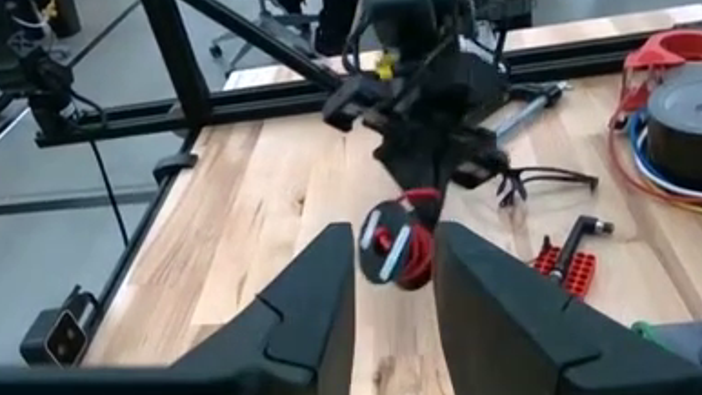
[request] what move, relative to the hand itself, reaches the small red bit holder at <581, 273>
[reply] 0.195 metres to the right / 0.211 metres down / 0.329 metres forward
